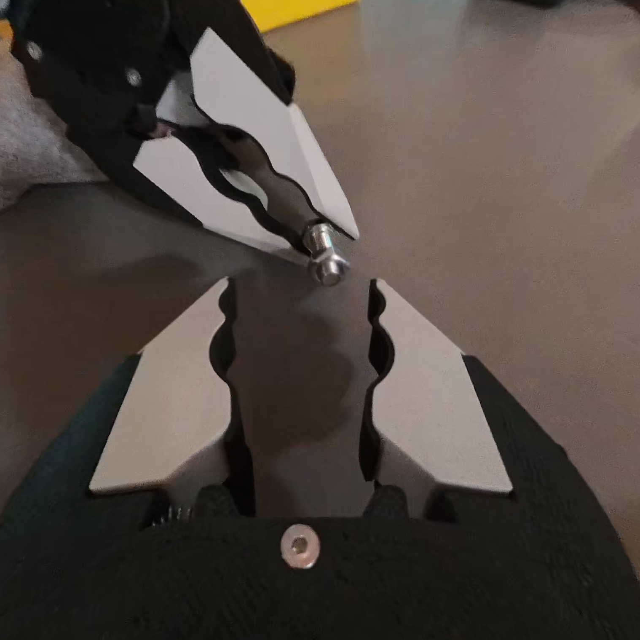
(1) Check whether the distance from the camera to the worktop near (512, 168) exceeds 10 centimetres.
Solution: yep
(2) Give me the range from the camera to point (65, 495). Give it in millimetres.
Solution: 59 millimetres
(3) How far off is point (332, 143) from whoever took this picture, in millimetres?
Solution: 223 millimetres
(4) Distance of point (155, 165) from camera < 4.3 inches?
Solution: nope
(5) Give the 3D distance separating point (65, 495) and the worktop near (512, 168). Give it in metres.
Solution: 0.254 metres
